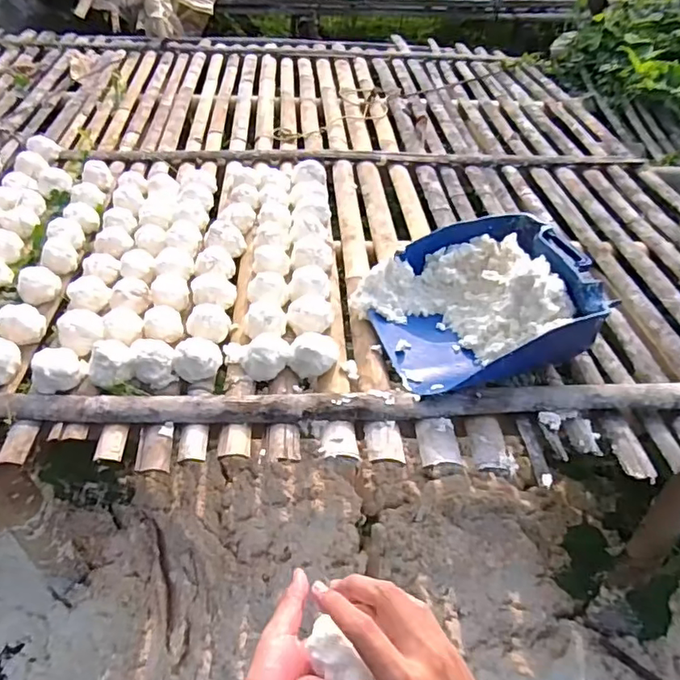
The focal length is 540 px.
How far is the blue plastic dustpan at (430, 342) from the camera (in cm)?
90.8
